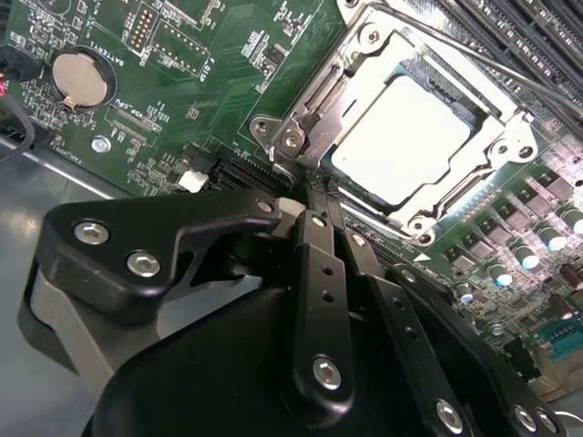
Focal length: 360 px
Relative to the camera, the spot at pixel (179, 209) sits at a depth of 9 centimetres.
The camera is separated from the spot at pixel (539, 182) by 16 centimetres.
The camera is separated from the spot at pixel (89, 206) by 8 centimetres.
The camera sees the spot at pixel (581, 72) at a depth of 13 centimetres.
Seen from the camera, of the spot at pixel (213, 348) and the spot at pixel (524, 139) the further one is the spot at pixel (524, 139).
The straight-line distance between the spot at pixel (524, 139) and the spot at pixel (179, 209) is 14 centimetres.
